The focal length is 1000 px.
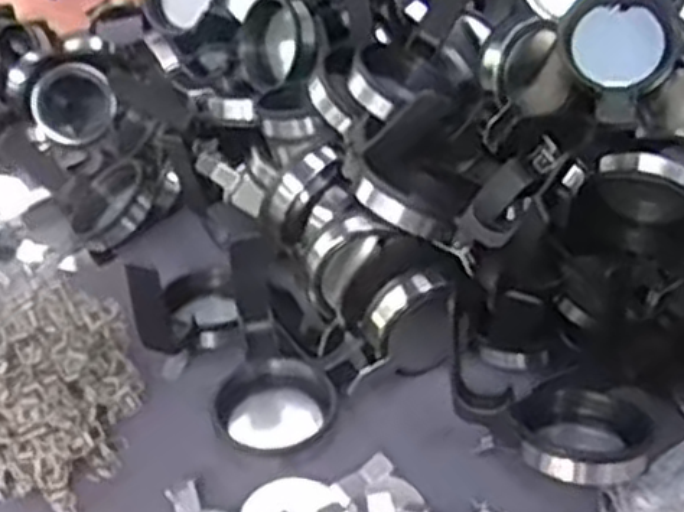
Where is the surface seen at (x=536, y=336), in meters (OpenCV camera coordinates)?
(0.116, 0.048, 0.603)

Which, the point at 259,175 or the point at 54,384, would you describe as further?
the point at 259,175

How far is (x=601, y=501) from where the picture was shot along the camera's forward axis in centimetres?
51.6

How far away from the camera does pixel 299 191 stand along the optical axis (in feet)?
2.021

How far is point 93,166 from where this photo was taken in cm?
80.3

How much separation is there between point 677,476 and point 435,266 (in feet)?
0.569

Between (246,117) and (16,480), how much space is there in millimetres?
293

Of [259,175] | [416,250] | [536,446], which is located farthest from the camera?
[259,175]

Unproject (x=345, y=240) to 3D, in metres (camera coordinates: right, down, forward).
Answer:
(0.002, -0.010, 0.599)

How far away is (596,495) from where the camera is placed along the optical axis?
516 mm

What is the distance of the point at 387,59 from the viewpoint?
63.9cm

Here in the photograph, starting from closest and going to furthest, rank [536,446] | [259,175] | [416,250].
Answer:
[536,446], [416,250], [259,175]

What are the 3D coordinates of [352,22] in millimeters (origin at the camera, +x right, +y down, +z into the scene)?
(8, -169, 717)

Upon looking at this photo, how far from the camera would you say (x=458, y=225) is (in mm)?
584

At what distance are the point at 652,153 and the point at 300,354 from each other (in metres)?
0.237

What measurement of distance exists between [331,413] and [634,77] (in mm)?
274

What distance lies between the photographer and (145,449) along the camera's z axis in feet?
1.867

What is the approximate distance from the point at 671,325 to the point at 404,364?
177 mm

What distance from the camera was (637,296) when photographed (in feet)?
2.010

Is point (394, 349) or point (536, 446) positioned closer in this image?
point (536, 446)

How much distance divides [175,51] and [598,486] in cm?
50.2

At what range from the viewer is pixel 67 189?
77.3 cm

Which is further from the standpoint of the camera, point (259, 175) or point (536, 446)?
point (259, 175)
